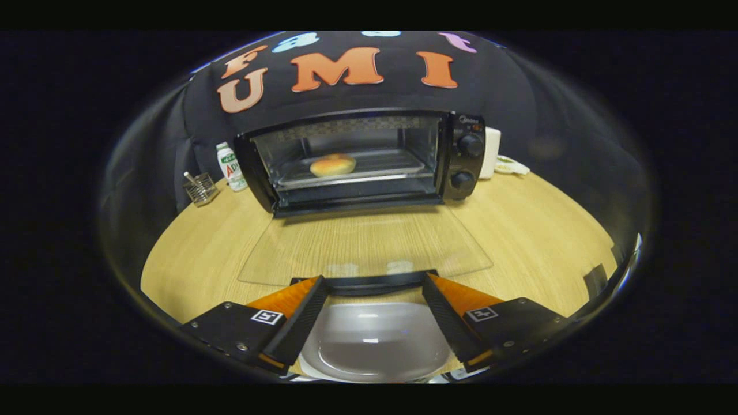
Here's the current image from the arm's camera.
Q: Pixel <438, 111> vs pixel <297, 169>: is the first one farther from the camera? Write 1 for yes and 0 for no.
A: 0
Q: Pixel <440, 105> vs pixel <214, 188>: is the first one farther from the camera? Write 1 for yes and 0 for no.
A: 1
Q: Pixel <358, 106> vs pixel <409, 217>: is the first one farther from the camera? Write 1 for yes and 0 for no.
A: 1
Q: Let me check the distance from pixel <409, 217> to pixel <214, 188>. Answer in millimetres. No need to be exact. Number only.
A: 661
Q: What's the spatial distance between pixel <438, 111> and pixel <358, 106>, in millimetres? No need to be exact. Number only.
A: 708
